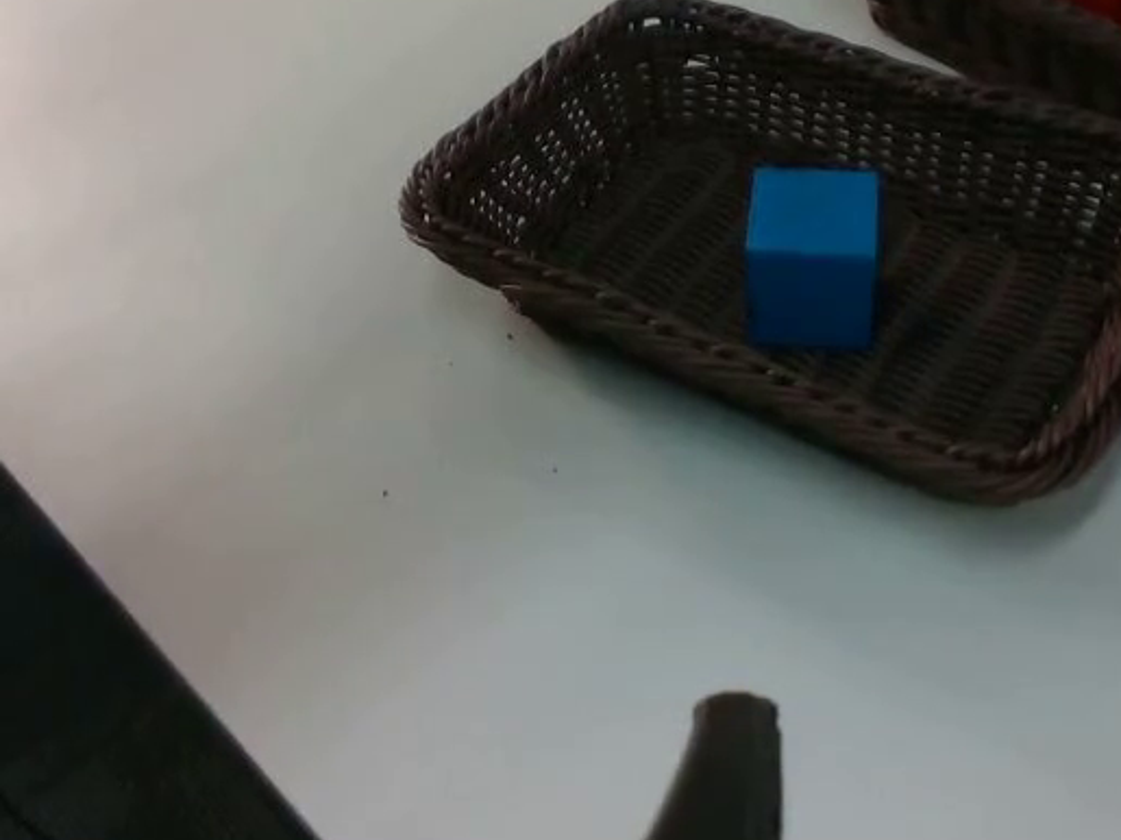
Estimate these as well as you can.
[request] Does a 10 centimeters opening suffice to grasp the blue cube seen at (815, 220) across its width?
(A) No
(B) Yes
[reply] B
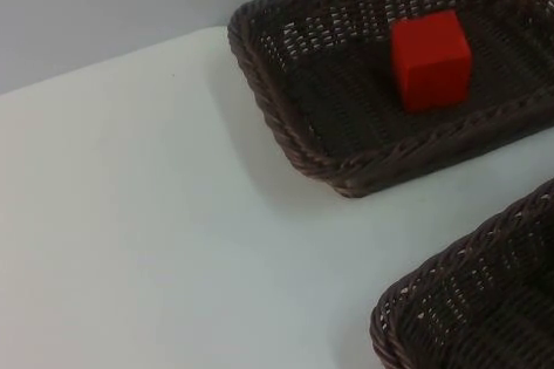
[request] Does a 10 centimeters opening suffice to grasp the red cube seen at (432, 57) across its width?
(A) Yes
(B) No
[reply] A
